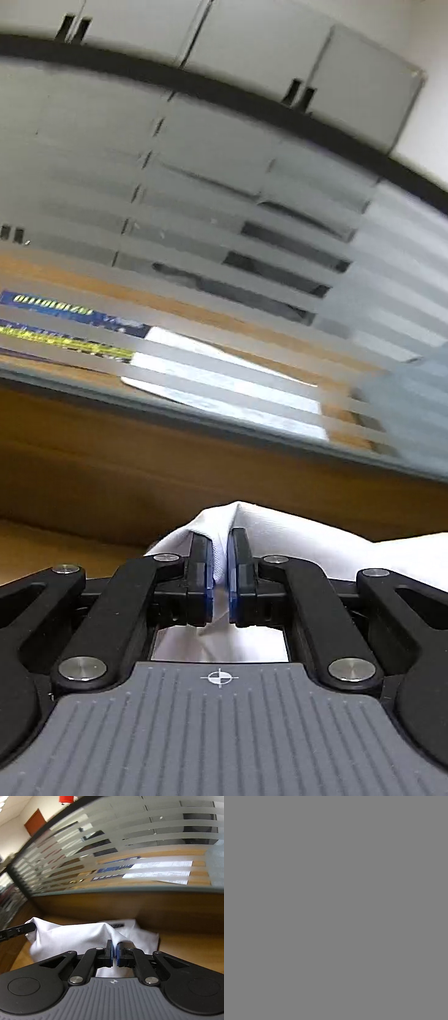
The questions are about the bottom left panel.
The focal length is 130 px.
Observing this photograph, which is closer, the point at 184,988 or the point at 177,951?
the point at 184,988

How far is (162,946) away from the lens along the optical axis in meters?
0.316

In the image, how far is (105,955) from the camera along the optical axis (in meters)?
0.093

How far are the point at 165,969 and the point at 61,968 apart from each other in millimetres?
63

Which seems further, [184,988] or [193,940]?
[193,940]

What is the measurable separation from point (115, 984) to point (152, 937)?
310mm

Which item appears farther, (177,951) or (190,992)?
(177,951)

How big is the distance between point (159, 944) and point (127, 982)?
0.301 meters

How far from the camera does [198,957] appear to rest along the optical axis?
238mm

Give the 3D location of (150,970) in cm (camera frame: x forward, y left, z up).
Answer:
(6.5, -2.2, -3.6)

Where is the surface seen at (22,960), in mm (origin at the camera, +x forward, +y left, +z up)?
(512, 485, -264)

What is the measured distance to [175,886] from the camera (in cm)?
23.6

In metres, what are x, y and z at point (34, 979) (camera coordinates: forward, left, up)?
(0.051, 0.042, -0.037)

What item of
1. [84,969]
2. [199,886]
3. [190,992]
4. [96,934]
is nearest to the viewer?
[190,992]

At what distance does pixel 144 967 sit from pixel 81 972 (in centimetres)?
3.7

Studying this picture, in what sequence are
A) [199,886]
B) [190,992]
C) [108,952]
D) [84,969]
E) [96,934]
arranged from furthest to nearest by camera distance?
[199,886], [96,934], [108,952], [84,969], [190,992]

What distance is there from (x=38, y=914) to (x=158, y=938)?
0.674 meters

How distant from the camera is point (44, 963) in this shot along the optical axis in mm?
72

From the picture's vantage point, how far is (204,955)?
0.234 metres

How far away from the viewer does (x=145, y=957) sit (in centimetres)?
8.1

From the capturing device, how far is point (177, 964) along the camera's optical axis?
2.81 inches

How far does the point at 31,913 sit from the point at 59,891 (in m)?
0.353

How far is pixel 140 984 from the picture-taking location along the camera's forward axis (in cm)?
5.3
